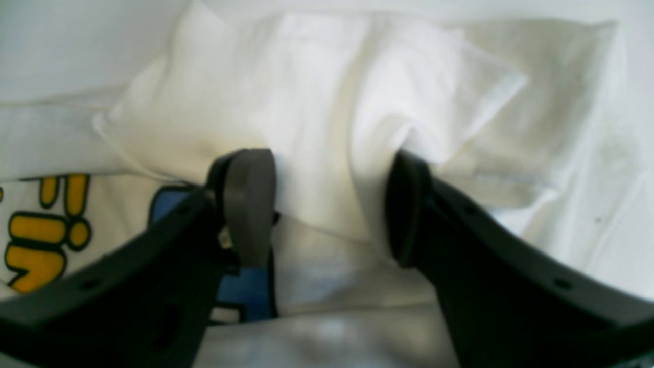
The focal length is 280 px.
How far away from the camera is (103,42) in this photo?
17.5cm

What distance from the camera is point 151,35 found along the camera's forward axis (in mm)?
171

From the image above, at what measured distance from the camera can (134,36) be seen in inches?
6.79

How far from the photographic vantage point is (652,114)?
0.126m

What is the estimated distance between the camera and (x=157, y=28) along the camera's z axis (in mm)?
170

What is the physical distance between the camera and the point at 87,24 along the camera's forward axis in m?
0.178
